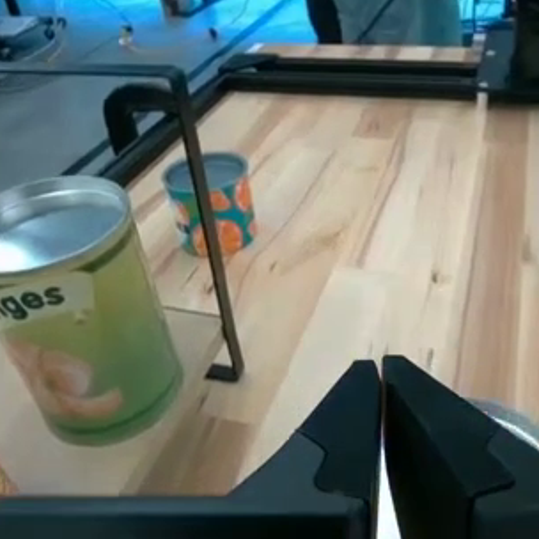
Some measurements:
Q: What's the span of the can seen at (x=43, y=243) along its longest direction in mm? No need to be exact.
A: Around 115 mm, longest side.
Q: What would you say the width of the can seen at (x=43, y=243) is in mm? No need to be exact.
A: About 60 mm across.
